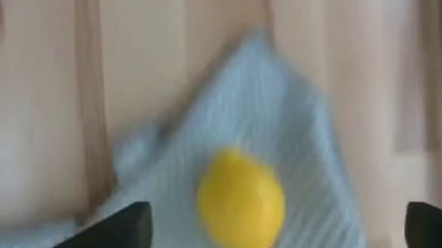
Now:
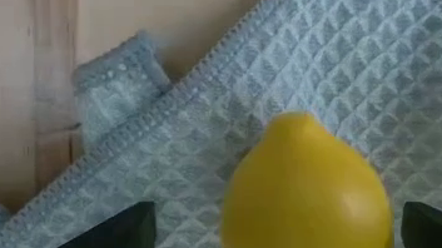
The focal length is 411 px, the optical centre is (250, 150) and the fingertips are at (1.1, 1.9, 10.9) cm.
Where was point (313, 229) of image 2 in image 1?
[247, 200]
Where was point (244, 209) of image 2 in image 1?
[212, 196]
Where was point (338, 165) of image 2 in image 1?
[254, 174]
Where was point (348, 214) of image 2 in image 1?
[260, 196]
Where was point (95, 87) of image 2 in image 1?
[125, 149]
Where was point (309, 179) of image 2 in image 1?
[242, 176]
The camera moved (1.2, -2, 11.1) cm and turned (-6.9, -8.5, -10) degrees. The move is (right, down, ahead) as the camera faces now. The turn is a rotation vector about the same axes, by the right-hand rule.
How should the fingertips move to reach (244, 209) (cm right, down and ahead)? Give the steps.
Same point in image 1: (212, 196)
Lens distortion: small
Without the rotation = (212, 196) rotated by (6.9, 8.5, 10) degrees = (270, 144)
Shift in y = 144 - 209 = -65 px
Pixels from centre = 144 - 150 = -6 px
Depth = (focal length * move down - pixels from centre * move ahead) / shift = (411 * (-2) - (-6) * 11.1) / (-65) = (-822 - (-66.6)) / (-65) = -755.4 / (-65) = 11.6 cm
Right of the camera = (x - centre x) * depth / focal length = (244 - 250) * 11.6 / 411 = -0.2 cm
Down from the camera = (y - centre y) * depth / focal length = (209 - 150) * 11.6 / 411 = 1.7 cm
From the fingertips = (right, down, depth) - fingertips = (-0.2, 1.7, 11.6) - (1.1, 1.9, 10.9) = (-1.3, -0.2, 0.7) cm
Between the fingers? maybe
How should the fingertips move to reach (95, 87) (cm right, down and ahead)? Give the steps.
Same point in image 1: (125, 149)
Lens distortion: small
Without the rotation = (125, 149) rotated by (6.9, 8.5, 10) degrees = (194, 84)
Shift in x = 194 - 95 = 99 px
Pixels from centre = 194 - 250 = -56 px
Depth = (focal length * move right - pixels from centre * move ahead) / shift = (411 * 1.2 - (-56) * 11.1) / 99 = (493.2 - (-621.6)) / 99 = 1114.8 / 99 = 11.3 cm
Right of the camera = (x - centre x) * depth / focal length = (95 - 250) * 11.3 / 411 = -4.3 cm
Down from the camera = (y - centre y) * depth / focal length = (87 - 150) * 11.3 / 411 = -1.7 cm
From the fingertips = (right, down, depth) - fingertips = (-4.3, -1.7, 11.3) - (1.1, 1.9, 10.9) = (-5.4, -3.6, 0.4) cm
Between the fingers? no
